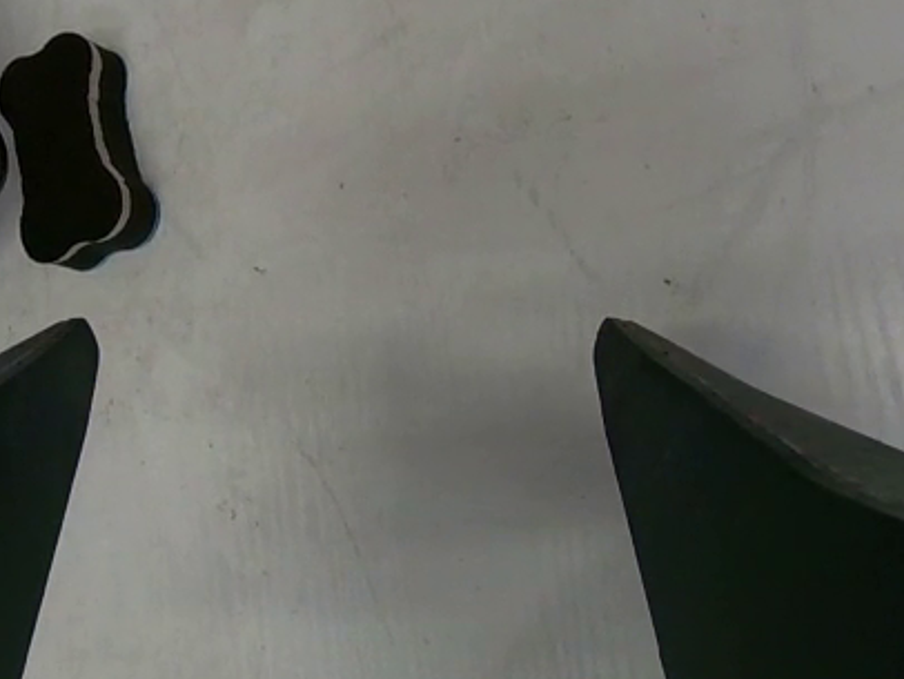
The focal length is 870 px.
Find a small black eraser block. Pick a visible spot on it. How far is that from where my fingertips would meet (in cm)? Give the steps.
Where the fingertips would meet: at (342, 346), depth ≈ 14.9 cm
Small black eraser block: at (87, 199), depth ≈ 26.2 cm
Forward = object depth - fingertip depth = 26.2 - 14.9 = 11.3 cm
Right of the fingertips ≈ -7.8 cm
Down from the fingertips ≈ -3.1 cm
Distance = √(forward² + right² + down²) = √(11.3² + (-7.8)² + (-3.1)²) = 14.1 cm
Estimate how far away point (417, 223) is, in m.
0.237
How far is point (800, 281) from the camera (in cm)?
19.6
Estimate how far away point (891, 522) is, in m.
0.069
